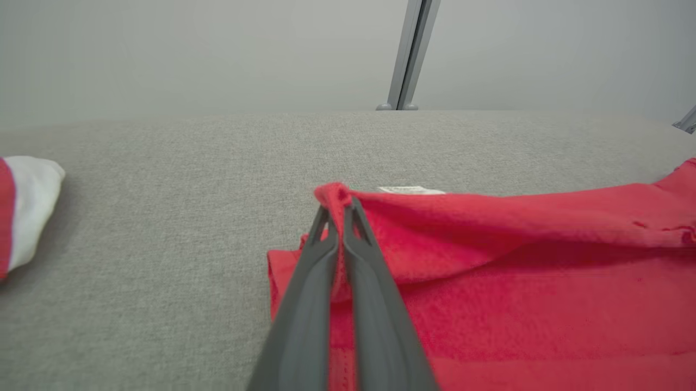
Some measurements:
The depth at point (277, 219) is 182mm.
Seen from the camera, the garment @ (516, 261) lies at a depth of 166mm.
Relative to the camera, point (613, 184) sits at a depth of 245mm.
Measured from the camera, the closer of point (508, 71) and point (224, 377) is point (224, 377).
Checking point (156, 263) against point (268, 176), the farther from the camera turns out to be point (268, 176).
